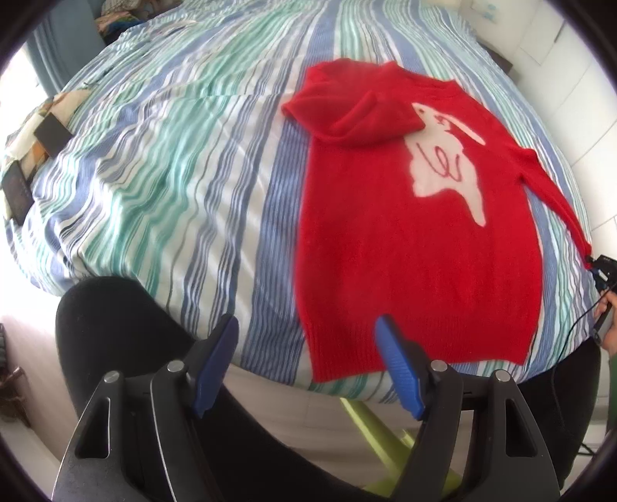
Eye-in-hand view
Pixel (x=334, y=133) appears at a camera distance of 24 centimeters.
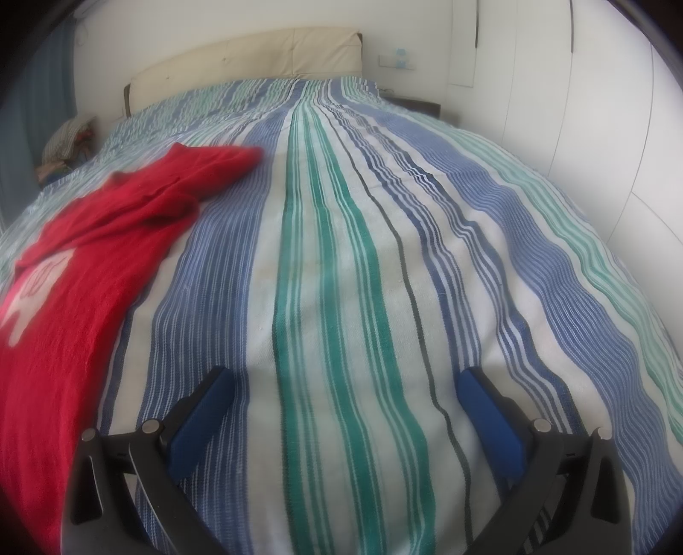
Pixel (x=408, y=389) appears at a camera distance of 9 centimeters.
